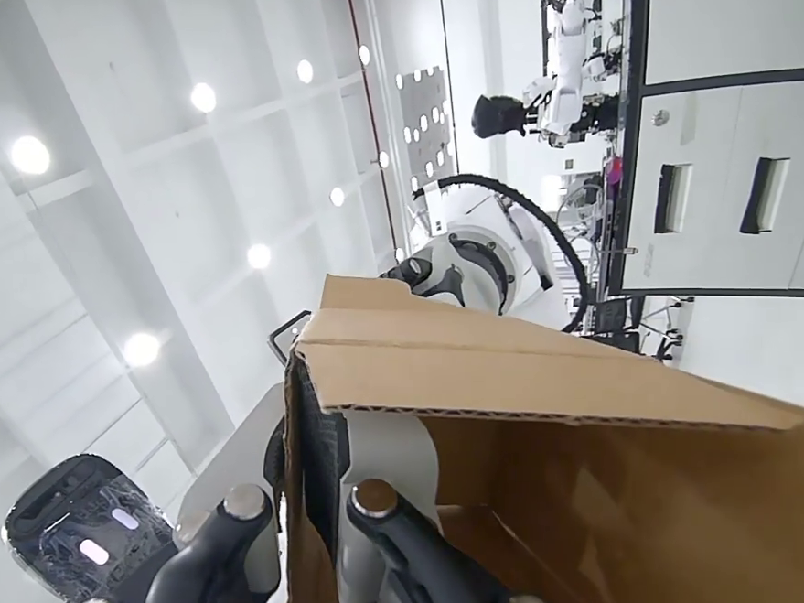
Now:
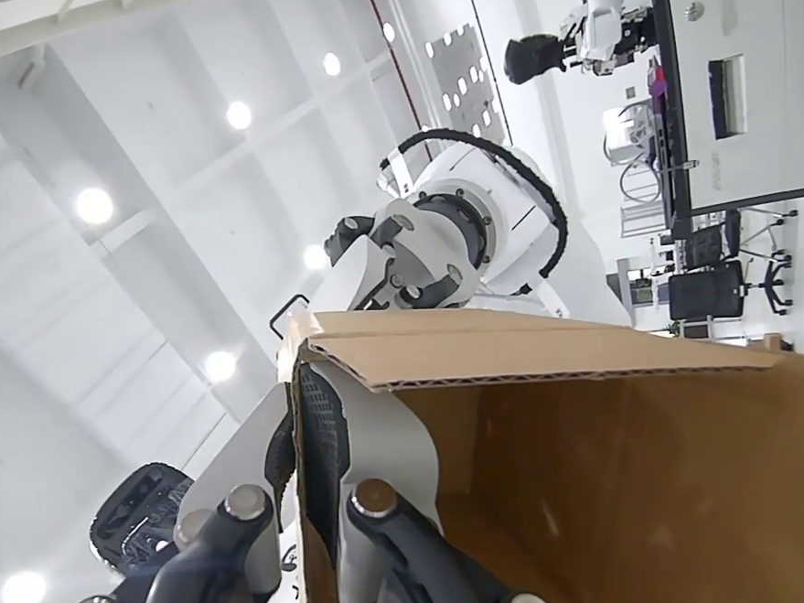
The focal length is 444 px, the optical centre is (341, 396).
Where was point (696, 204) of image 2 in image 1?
[626, 285]
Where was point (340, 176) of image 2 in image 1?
[295, 181]
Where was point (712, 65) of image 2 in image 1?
[665, 168]
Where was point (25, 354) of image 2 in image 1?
out of view
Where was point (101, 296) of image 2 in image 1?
[19, 254]
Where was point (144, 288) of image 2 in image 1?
[70, 254]
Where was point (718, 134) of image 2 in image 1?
[657, 229]
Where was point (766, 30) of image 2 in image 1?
[715, 148]
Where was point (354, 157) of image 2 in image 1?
[312, 166]
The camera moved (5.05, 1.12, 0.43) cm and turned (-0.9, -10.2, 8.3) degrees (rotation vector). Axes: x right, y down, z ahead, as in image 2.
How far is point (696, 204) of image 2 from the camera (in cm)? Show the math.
Same point in image 1: (626, 285)
Lens distortion: too large to triangulate
Depth ≈ 75.4 cm
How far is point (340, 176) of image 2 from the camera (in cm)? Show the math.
Same point in image 1: (295, 181)
Lens distortion: small
Corrected for the turn = (295, 181) rotated by (0.9, 10.2, -8.3) degrees = (343, 177)
Shift in x = 343 - 340 = 3 px, too small to triangulate
Depth ≈ 598.0 cm
